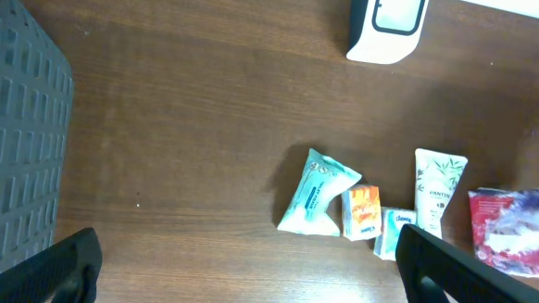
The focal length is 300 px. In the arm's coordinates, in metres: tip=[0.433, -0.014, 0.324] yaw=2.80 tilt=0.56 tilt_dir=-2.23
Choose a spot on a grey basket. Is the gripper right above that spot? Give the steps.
Grey basket: at (12, 70)
Going straight down, the gripper lands at: (204, 177)
Offset right in the image ≈ -0.151 m
Offset up in the image ≈ 0.090 m
Image right, in the arm's axes = (cos(yaw), sin(yaw)) = (cos(2.80), sin(2.80)) = (-0.942, 0.335)
Image up, in the arm's axes = (-sin(yaw), cos(yaw)) = (-0.335, -0.942)
Move = offset right × image right + offset up × image up = -0.151 × (-0.942, 0.335) + 0.090 × (-0.335, -0.942) = (0.112, -0.135) m
New position = tip + move = (0.433, -0.014) + (0.112, -0.135) = (0.545, -0.149) m
Length of the move = √(0.112² + (-0.135)²) = 0.175 m
Lined up (within 0.02 m)? 0.175 ≥ 0.02, so no
